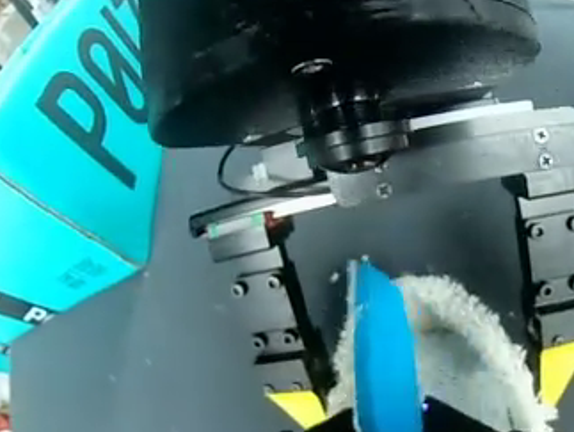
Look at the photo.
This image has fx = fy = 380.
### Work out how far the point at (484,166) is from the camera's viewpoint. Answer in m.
0.089

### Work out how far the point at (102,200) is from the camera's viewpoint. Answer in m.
0.234

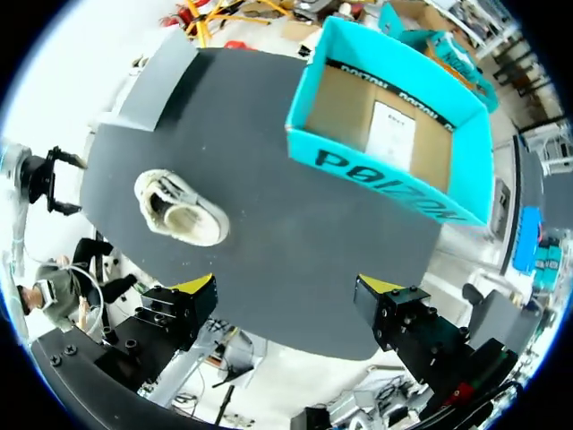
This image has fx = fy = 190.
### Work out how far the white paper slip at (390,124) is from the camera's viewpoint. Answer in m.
0.352

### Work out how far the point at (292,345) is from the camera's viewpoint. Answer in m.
0.383

